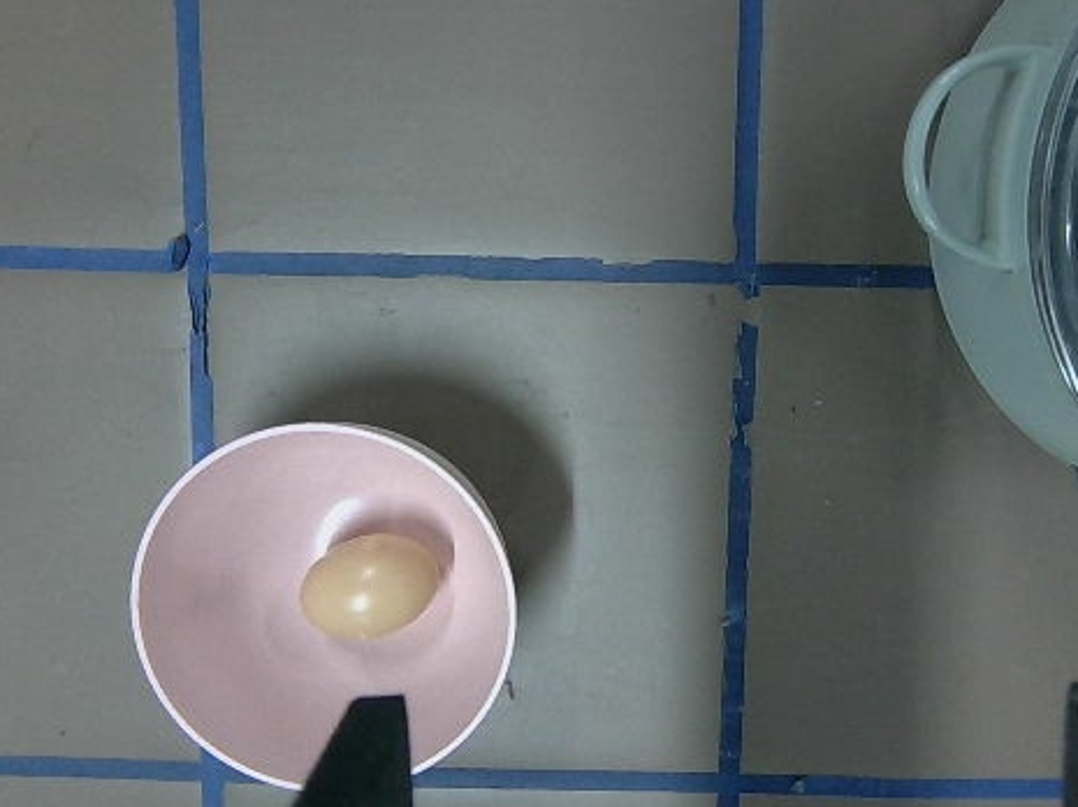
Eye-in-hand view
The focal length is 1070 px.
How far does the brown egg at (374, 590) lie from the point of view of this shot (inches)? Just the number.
17.5
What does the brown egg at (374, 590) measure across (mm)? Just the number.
52
